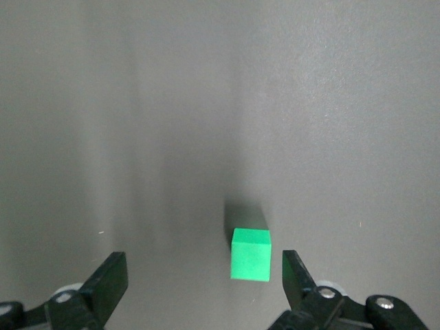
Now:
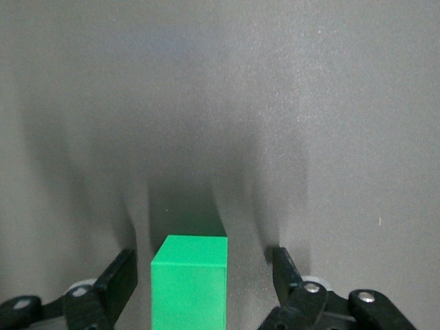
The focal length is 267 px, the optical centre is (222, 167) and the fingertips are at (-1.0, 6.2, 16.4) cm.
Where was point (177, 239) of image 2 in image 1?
[241, 230]
